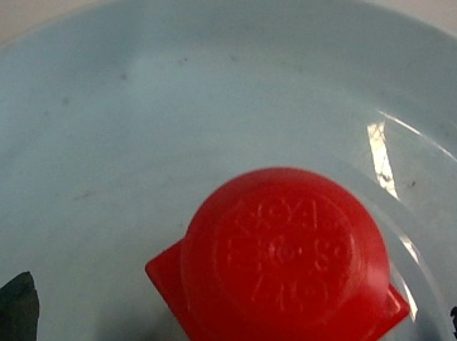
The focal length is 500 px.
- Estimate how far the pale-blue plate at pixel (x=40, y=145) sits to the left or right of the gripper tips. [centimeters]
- 5.1 cm to the left
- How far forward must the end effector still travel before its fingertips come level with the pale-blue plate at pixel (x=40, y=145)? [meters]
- 0.040 m
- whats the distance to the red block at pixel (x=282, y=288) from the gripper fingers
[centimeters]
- 2.9 cm
